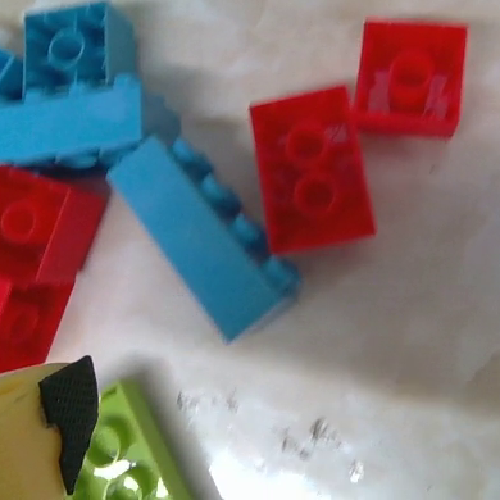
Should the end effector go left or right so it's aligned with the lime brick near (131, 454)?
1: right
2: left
2
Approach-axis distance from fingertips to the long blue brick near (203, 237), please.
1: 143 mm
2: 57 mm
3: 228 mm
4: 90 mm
2
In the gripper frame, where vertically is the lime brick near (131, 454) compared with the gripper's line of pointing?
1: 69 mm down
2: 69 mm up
1
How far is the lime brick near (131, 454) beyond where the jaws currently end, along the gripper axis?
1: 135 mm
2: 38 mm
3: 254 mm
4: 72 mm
2
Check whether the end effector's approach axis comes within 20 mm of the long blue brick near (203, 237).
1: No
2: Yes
1
